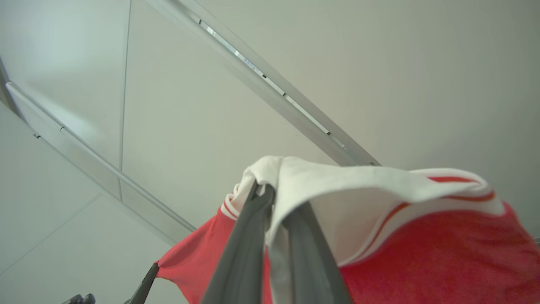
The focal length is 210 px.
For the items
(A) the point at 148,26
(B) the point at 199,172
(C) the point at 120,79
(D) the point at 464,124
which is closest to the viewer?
(D) the point at 464,124

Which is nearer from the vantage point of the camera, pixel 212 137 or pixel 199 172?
pixel 212 137

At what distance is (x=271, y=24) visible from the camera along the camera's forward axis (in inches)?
18.09

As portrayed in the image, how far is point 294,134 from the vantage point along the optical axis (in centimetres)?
58.9

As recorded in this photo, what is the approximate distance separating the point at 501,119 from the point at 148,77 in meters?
0.904

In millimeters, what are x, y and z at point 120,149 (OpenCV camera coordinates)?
(-667, -9, 912)

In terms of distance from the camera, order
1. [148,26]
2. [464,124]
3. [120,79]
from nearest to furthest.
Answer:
1. [464,124]
2. [148,26]
3. [120,79]

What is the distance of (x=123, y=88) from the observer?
2.271 feet

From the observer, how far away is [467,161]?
0.454 meters

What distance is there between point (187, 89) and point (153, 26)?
182 mm

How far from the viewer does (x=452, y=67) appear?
0.373 meters

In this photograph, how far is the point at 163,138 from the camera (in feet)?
2.657

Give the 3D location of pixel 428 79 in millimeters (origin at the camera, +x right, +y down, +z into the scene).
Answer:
(316, -143, 401)

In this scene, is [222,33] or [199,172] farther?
[199,172]

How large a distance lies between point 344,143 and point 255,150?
275mm

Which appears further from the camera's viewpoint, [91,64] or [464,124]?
[91,64]

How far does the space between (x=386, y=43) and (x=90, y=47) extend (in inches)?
33.47

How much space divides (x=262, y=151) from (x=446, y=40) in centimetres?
50.2

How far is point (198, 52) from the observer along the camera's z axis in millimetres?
550

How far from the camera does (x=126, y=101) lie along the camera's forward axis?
76.0 centimetres

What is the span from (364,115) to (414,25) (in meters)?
0.199

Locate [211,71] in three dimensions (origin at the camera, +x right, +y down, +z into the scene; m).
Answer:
(-0.159, -0.222, 0.570)

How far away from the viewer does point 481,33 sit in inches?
12.93
